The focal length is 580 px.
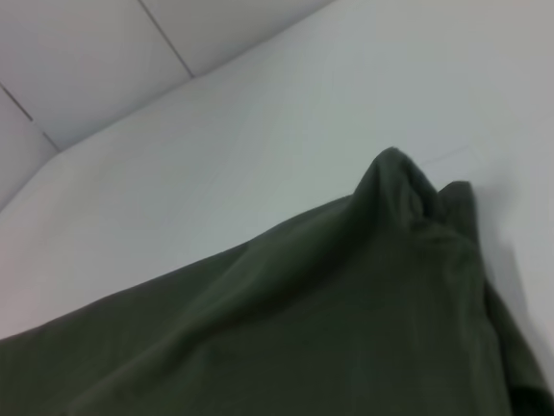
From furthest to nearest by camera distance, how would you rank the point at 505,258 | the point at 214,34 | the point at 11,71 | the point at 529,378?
the point at 11,71 > the point at 214,34 > the point at 505,258 > the point at 529,378

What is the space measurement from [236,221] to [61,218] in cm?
43.4

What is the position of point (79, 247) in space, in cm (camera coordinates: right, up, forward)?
(-23.4, -4.6, 69.8)

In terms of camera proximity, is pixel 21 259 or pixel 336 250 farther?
pixel 21 259

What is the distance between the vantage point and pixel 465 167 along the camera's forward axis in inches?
14.91

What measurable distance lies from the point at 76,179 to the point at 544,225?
83.8 centimetres

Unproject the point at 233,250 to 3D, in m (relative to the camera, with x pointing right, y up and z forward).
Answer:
(-0.035, -0.035, 0.469)

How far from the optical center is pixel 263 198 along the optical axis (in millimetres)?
516

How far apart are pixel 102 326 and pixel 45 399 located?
0.070 metres

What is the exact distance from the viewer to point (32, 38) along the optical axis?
3.659ft

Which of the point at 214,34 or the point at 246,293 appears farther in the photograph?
the point at 214,34

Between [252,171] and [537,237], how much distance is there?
32.9 cm

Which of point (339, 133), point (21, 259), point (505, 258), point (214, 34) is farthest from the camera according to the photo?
point (214, 34)

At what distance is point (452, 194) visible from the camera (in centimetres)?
35.8

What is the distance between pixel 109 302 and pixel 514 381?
0.379m

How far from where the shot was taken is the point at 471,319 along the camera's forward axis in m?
0.270

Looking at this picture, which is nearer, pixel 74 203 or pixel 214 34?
pixel 74 203

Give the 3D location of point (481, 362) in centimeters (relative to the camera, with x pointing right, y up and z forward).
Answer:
(8.7, -6.6, 24.8)

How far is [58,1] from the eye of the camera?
1.056 m

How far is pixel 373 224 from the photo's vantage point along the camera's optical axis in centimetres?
35.9

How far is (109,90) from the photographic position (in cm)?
114.7

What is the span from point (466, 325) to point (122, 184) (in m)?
0.625

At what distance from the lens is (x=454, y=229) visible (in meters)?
0.328
